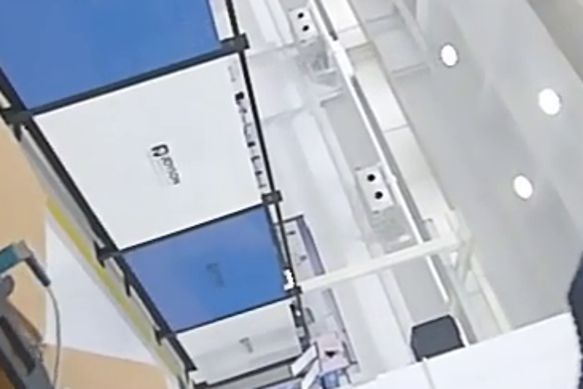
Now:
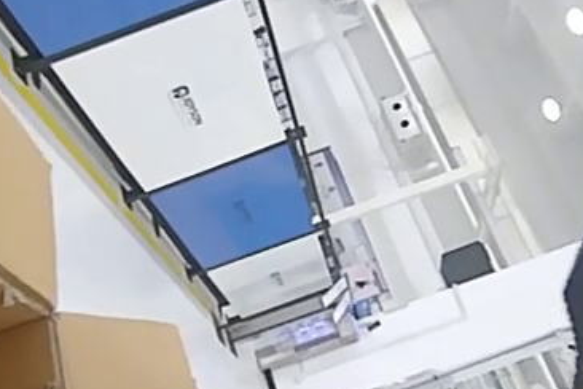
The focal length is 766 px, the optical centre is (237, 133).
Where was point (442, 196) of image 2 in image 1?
[413, 269]
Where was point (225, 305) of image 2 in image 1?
[192, 370]
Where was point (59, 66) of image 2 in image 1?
[42, 119]
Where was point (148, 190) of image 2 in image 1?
[122, 248]
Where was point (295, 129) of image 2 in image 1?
[271, 194]
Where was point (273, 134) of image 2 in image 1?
[249, 198]
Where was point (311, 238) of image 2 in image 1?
[282, 304]
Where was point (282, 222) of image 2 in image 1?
[254, 287]
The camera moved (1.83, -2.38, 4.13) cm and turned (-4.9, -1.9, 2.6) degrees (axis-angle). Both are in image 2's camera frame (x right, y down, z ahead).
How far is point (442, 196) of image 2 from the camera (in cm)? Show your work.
Match in image 1: (413, 269)
Lens distortion: small
Without the rotation = (413, 269) rotated by (4.9, 1.9, -2.6) degrees = (442, 194)
Disparity in y = 194 - 196 = -2 px, too small to triangulate
Estimated depth ≈ 930.7 cm
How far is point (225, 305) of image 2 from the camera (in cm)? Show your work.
Match in image 1: (192, 370)
Lens distortion: small
Without the rotation = (192, 370) rotated by (4.9, 1.9, -2.6) degrees = (227, 301)
Disparity in y = 301 - 305 = -4 px, too small to triangulate
Estimated depth ≈ 700.2 cm
